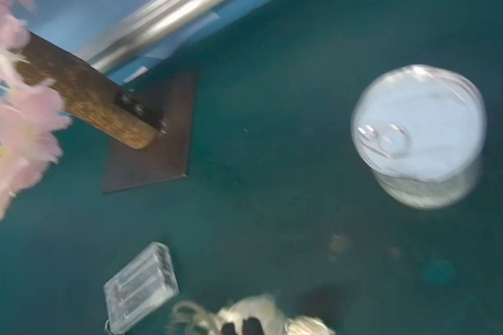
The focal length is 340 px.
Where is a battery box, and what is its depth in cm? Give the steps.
Position in the image: (140, 288)
Endpoints: (120, 270), (155, 310)
Apparent size = √((155 - 120)² + (310 - 270)²) = 53 px
Physical size ≈ 5.9 cm
Depth = focal length × physical size / apparent size = 340 × 5.9 / 53 = 37.8 cm
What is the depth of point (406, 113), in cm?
22.3
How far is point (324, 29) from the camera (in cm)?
36.4
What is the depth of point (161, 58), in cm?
49.4
